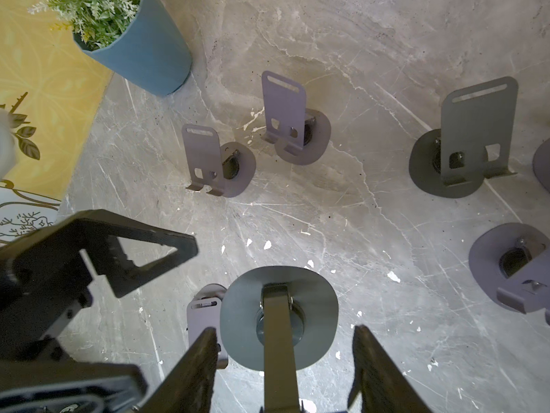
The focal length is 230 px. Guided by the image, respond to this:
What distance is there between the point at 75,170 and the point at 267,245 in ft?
1.455

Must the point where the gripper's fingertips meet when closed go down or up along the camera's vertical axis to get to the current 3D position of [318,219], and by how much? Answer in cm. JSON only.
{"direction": "up", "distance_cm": 3.5}

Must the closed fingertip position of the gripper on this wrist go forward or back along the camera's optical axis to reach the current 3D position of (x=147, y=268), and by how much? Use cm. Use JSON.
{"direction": "forward", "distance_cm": 8.5}

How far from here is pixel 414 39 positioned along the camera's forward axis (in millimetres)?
325

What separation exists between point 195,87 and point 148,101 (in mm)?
107

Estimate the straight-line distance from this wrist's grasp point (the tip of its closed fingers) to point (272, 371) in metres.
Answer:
0.014

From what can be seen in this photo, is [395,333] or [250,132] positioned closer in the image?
[395,333]

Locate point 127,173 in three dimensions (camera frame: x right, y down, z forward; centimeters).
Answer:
(-27.6, -5.8, 44.3)

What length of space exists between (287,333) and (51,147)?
2.085 ft

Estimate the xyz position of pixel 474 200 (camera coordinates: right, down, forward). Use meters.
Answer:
(0.235, -0.006, 0.268)

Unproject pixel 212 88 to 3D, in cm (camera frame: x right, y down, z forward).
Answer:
(-11.0, -19.5, 41.8)

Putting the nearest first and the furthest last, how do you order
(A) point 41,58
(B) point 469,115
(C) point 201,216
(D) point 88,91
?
(B) point 469,115 < (C) point 201,216 < (A) point 41,58 < (D) point 88,91

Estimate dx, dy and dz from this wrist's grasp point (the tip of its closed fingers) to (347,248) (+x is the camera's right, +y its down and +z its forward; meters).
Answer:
(0.093, 0.000, 0.206)

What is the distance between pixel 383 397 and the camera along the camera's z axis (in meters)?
0.065

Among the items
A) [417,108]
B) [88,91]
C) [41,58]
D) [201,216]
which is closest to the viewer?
[417,108]

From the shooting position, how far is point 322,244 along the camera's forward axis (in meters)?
0.311

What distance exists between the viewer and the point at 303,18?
38.8cm

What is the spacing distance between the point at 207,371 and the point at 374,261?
253 millimetres

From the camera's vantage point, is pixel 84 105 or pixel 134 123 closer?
pixel 134 123

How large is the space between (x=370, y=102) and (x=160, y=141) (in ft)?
1.190

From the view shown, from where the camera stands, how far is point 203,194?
38.3 centimetres

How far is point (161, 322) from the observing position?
36.5cm

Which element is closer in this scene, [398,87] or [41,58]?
[398,87]

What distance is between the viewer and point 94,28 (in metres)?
0.343

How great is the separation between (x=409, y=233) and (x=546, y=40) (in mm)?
277

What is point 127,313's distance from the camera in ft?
1.269

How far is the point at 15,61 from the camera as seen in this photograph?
43.0 centimetres
